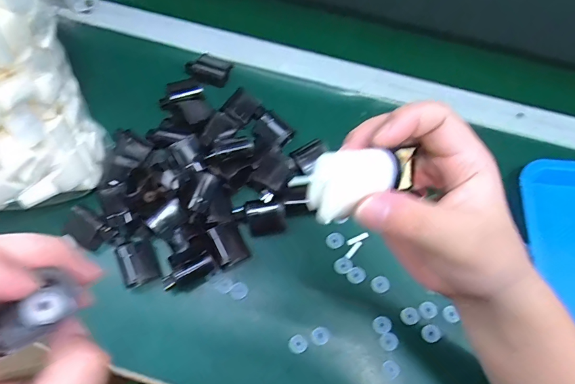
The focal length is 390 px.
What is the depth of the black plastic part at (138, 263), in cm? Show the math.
Opposite edges: (130, 241), (143, 284)
Actual size ≈ 4.8 cm
Apparent size = √((143 - 130)² + (284 - 241)²) = 45 px
Distance = focal length · actual size / apparent size = 390 · 4.8 / 45 = 41.6 cm
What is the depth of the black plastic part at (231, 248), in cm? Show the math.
Opposite edges: (219, 224), (237, 263)
Actual size ≈ 4.8 cm
Apparent size = √((237 - 219)² + (263 - 224)²) = 43 px
Distance = focal length · actual size / apparent size = 390 · 4.8 / 43 = 43.5 cm
